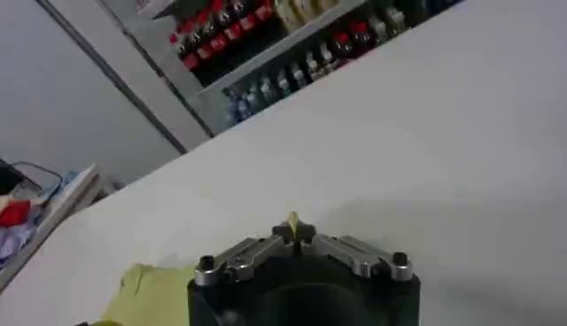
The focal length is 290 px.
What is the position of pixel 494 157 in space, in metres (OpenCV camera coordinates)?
(0.158, -0.009, 0.221)

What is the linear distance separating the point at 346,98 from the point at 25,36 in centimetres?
219.9

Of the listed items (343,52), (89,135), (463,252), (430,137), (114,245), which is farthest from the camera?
(89,135)

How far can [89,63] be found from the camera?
5.895 feet

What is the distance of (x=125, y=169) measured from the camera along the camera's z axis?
225.5 cm

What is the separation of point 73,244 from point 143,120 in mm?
1612

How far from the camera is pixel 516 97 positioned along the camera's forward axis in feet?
0.824

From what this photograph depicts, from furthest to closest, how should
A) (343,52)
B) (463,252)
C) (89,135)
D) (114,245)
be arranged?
(89,135) > (343,52) > (114,245) > (463,252)

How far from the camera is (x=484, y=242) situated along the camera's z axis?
18.4cm

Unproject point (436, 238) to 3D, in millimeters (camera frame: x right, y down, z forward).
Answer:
(103, 48, 202)

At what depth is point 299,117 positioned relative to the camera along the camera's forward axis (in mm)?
445

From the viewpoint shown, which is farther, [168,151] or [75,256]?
[168,151]

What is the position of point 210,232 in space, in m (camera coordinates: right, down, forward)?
(-0.093, 0.077, 0.355)

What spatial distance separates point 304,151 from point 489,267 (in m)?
0.237

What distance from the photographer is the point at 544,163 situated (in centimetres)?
19.8

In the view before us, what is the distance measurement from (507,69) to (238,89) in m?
1.329

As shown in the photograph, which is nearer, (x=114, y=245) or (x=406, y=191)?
(x=406, y=191)

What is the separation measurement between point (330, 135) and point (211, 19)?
3.274 feet

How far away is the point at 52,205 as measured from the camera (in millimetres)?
945

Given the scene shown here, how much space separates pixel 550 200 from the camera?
0.588 ft

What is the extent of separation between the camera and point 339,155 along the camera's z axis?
0.326 meters

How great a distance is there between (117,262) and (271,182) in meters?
0.269

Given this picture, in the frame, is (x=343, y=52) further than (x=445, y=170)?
Yes
